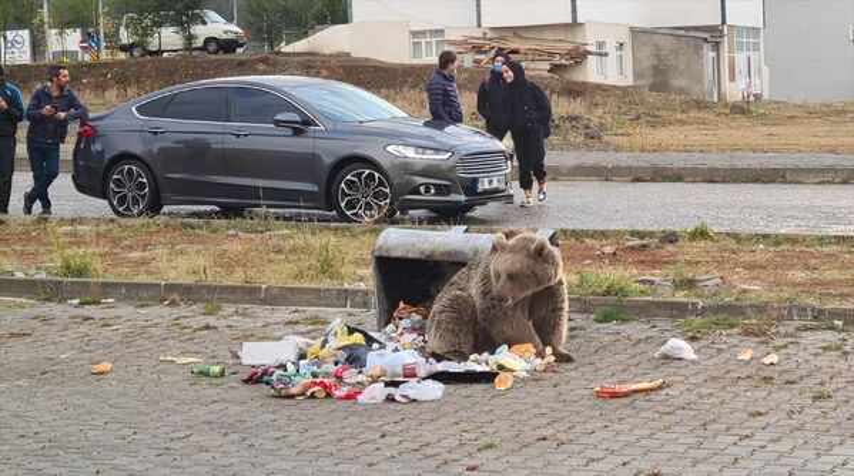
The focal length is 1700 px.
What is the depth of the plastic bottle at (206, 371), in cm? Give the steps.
Edge pixels: (191, 371), (225, 371)
Actual size ≈ 21.4 cm
Apparent size = 225 - 191 = 34 px
Distance = focal length × actual size / apparent size = 1700 × 21.4 / 34 = 1070.0 cm
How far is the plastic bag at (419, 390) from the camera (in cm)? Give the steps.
Edge pixels: (395, 391), (445, 389)
Actual size ≈ 28.3 cm
Apparent size = √((445 - 395)² + (391 - 389)²) = 50 px
Distance = focal length × actual size / apparent size = 1700 × 28.3 / 50 = 962.2 cm
